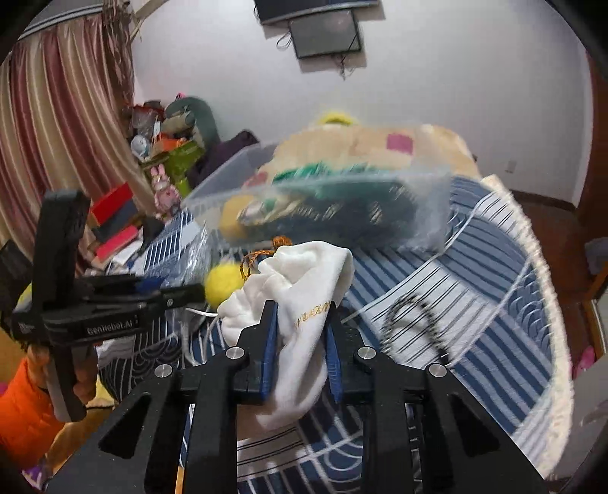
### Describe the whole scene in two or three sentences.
A black gripper holds a soft white cloth pouch with gold lettering above a table draped in a blue and white patterned cloth. A clear plastic bin full of assorted items sits on the table, with a yellow fuzzy ball nearby. Behind it are a pale wall, striped curtains and a pile of colourful belongings, and a second handheld gripper comes in from the left.

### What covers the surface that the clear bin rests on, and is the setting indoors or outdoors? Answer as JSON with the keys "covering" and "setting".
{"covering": "blue and white patterned cloth with a pale fringe", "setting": "indoors"}

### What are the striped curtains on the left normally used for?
They are used to cover a window and block light or give privacy.

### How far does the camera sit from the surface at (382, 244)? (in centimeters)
18.6 centimetres.

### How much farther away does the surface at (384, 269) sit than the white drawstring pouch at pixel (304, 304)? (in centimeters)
7.1 centimetres.

